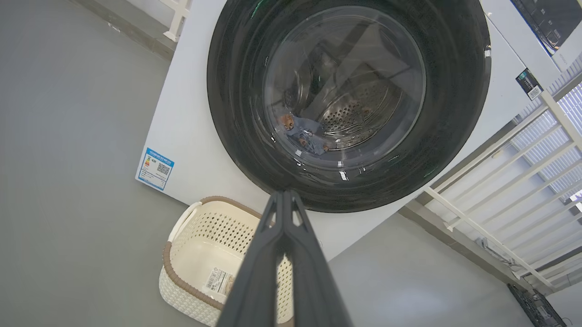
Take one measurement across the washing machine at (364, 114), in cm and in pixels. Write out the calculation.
Real size ~ 57.9 cm
Edges: (179, 42), (467, 155)
Size in pixels = sqrt((467 - 179)**2 + (155 - 42)**2) = 309 px
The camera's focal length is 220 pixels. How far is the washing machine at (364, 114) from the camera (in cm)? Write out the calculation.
Distance = focal length * real size / size in pixels = 220 * 57.9 / 309 = 41.2 cm
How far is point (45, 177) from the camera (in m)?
0.436
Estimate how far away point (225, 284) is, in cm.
49.3
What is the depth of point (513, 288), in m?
1.317
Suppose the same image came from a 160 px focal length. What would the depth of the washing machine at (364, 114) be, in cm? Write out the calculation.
Distance = focal length * real size / size in pixels = 160 * 57.9 / 309 = 30.0 cm
